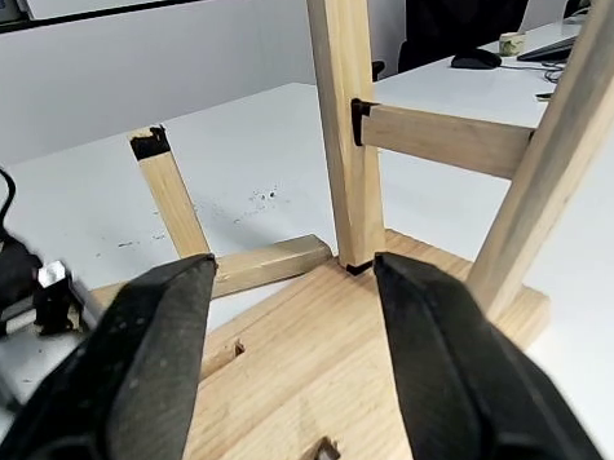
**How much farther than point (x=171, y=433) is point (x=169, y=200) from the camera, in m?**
0.200 m

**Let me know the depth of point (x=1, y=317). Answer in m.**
0.242 m

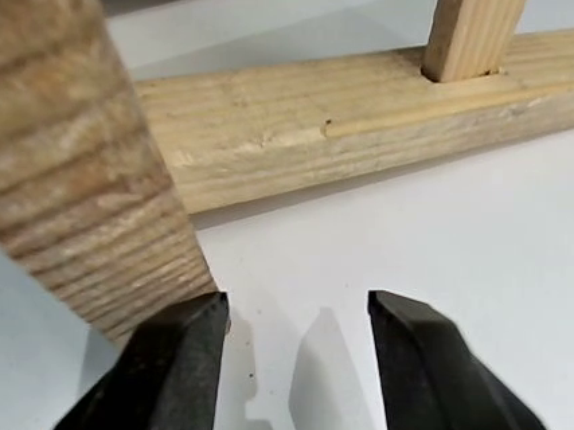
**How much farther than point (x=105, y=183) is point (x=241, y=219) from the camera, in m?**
0.080 m

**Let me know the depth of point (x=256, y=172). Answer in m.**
0.126 m

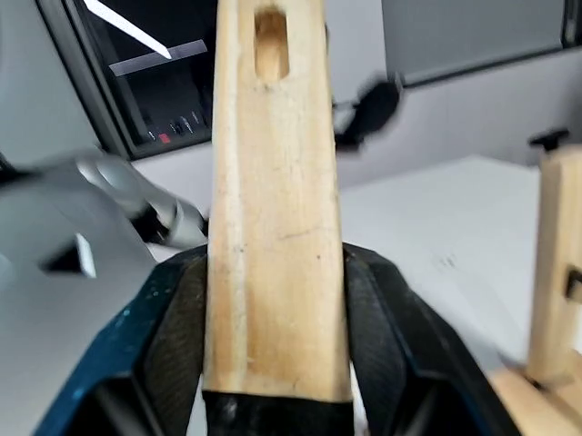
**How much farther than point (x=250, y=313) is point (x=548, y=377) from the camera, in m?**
0.170 m

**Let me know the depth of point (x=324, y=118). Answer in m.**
0.092 m

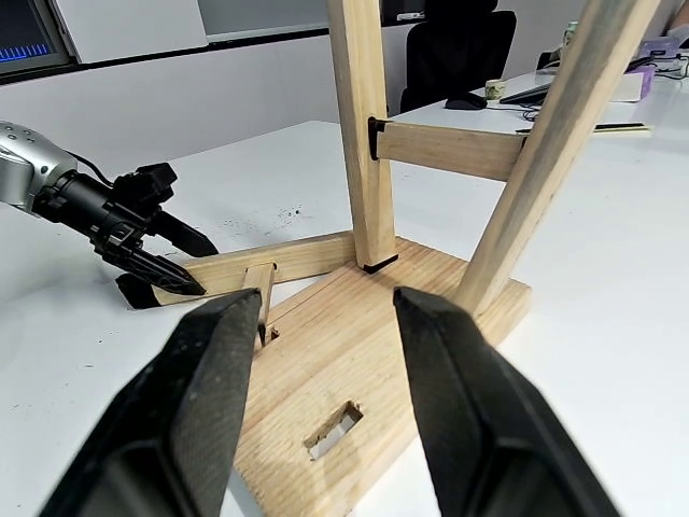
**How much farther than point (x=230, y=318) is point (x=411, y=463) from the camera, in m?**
0.100 m

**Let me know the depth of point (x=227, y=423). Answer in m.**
0.074 m

